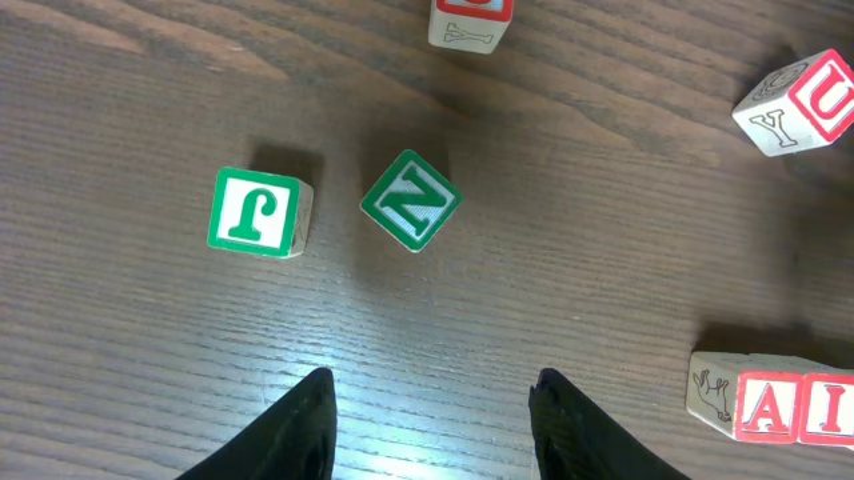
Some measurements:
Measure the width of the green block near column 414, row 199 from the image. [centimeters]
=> 2.9 cm
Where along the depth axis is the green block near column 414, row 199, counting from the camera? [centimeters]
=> 16.4 cm
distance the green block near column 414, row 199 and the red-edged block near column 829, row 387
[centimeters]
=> 19.3 cm
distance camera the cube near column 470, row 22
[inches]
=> 6.6 in
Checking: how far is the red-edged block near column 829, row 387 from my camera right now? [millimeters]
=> 183 mm
